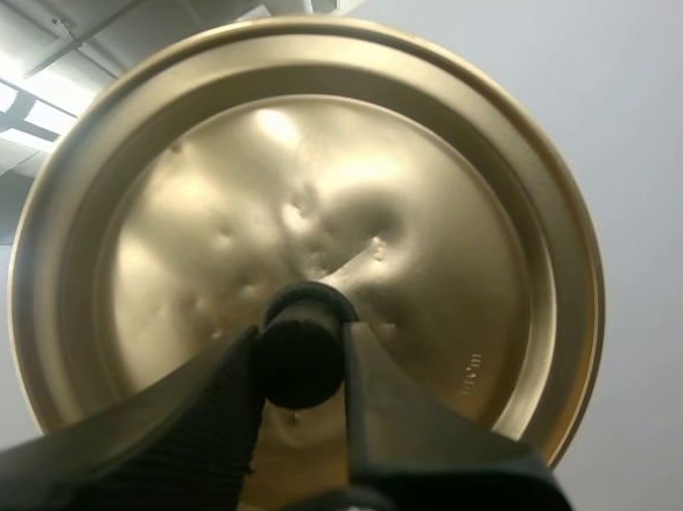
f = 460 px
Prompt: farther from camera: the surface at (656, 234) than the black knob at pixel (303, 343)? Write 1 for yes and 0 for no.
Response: 1

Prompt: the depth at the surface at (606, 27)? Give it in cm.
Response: 35.9 cm.

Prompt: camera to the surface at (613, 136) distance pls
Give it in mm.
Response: 358 mm.

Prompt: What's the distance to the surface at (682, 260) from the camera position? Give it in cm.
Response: 35.3 cm.

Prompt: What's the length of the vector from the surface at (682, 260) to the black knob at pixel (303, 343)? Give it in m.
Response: 0.371 m.

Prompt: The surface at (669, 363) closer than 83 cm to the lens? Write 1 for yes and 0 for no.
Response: 1

